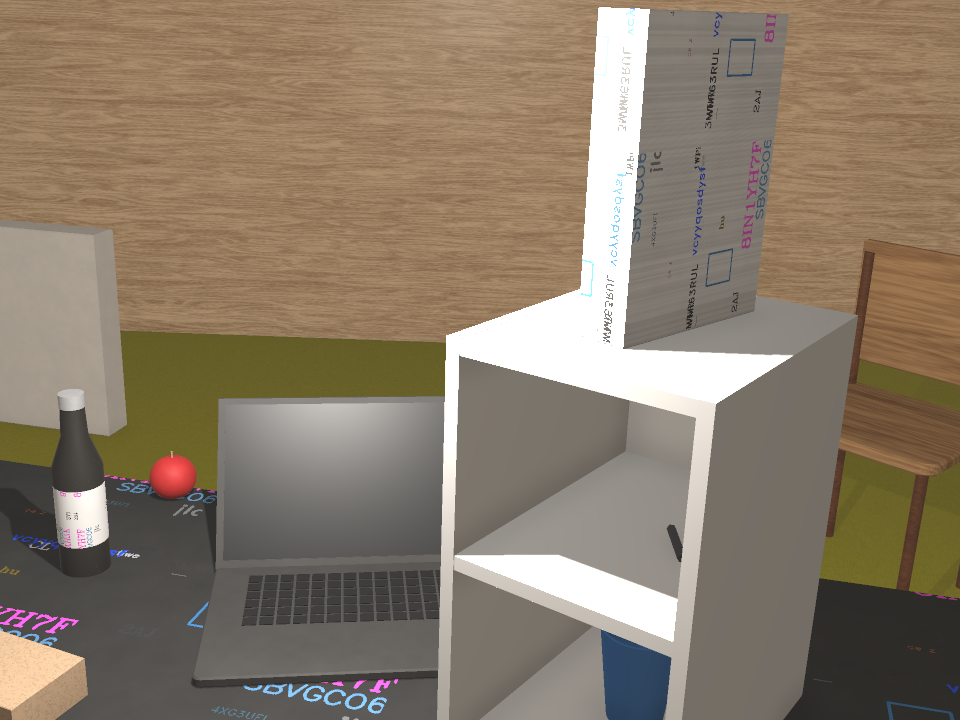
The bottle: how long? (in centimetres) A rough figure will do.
24

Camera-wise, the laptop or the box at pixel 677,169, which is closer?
box

